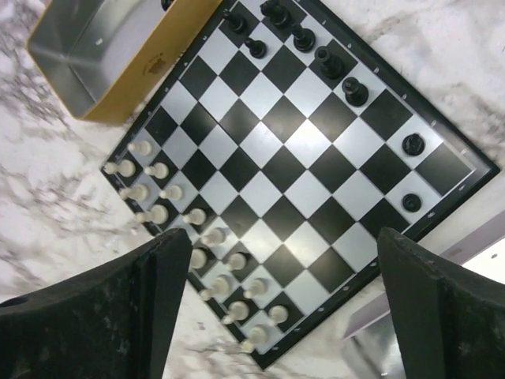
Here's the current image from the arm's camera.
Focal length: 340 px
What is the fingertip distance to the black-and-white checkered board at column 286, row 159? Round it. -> 17 centimeters
